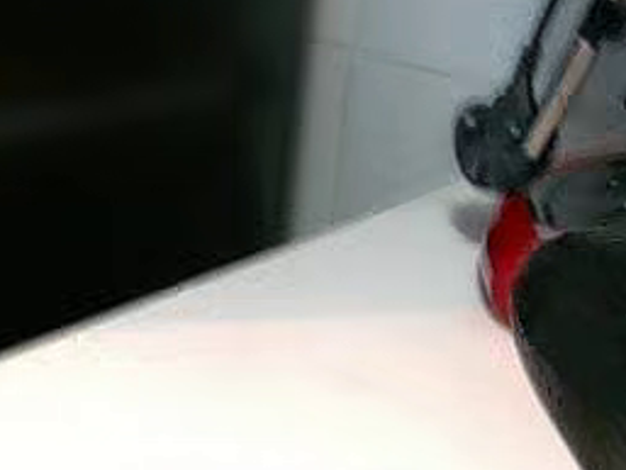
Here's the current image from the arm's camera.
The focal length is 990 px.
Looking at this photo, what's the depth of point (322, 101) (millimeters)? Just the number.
791
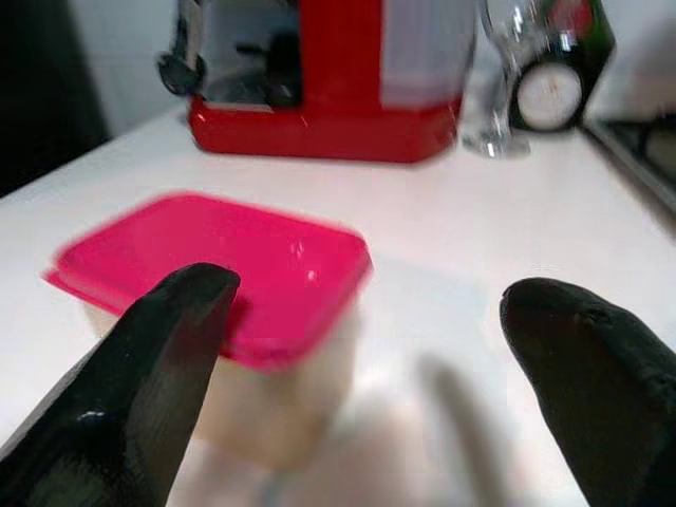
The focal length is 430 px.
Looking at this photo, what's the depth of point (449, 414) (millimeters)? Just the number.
170
